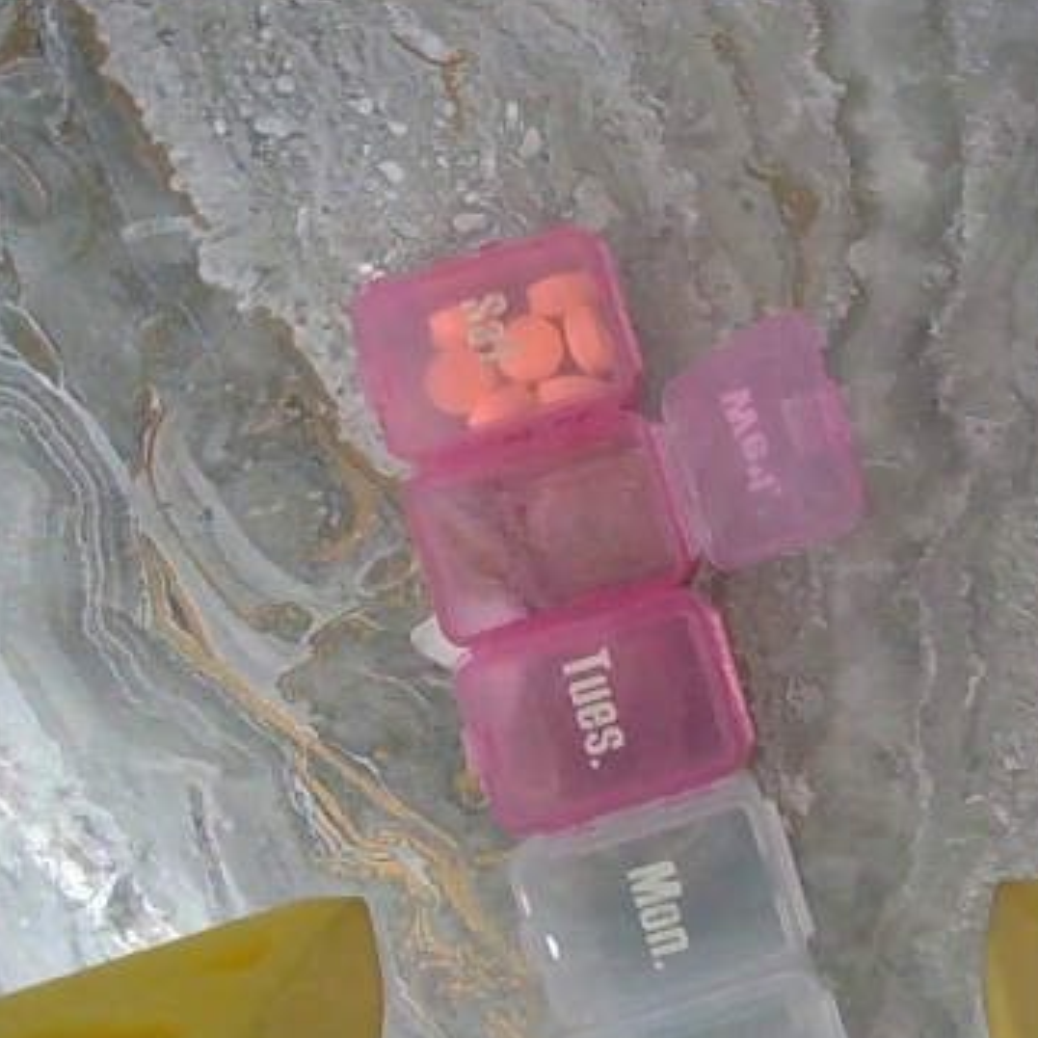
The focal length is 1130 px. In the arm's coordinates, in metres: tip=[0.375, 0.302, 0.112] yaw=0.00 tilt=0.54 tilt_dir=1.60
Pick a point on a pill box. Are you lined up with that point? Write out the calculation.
Pill box: pixel (611, 709)
Where the gripper would land: (687, 810)
Offset right in the image ≈ -0.010 m
Offset up in the image ≈ 0.014 m
Image right, in the arm's axes = (cos(yaw), sin(yaw)) = (cos(0.00), sin(0.00)) = (1.000, 0.000)
Image up, in the arm's axes = (-sin(yaw), cos(yaw)) = (0.000, 1.000)
Move = offset right × image right + offset up × image up = -0.010 × (1.000, 0.000) + 0.014 × (0.000, 1.000) = (-0.010, 0.014) m
Target = tip + move = (0.375, 0.302) + (-0.010, 0.014) = (0.365, 0.316) m
Length of the move = √((-0.010)² + 0.014²) = 0.017 m
Lined up (within 0.02 m)? 0.017 < 0.02, so yes
